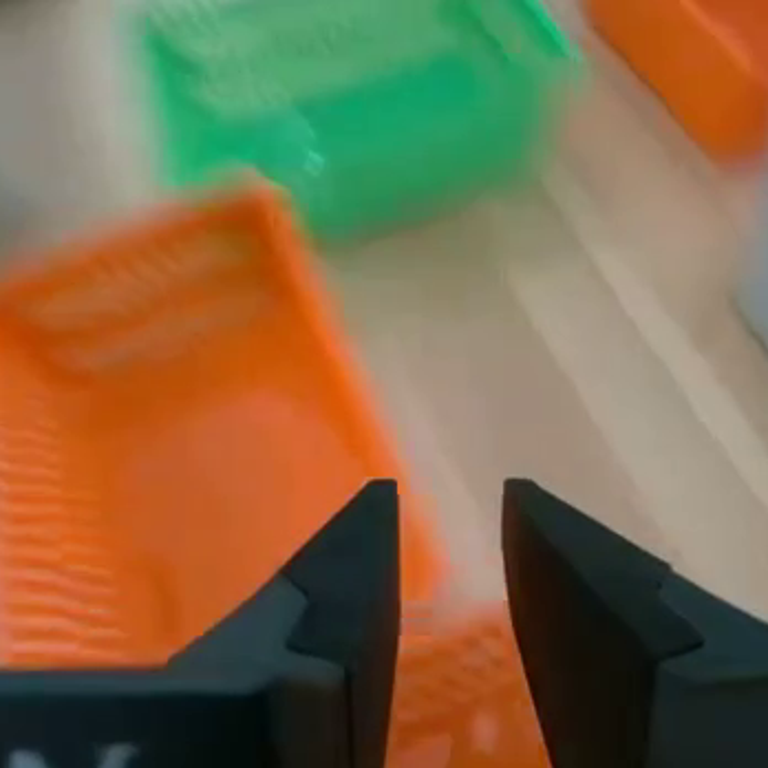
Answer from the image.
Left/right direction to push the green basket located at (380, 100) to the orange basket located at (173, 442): left.
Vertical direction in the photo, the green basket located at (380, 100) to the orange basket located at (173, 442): down.
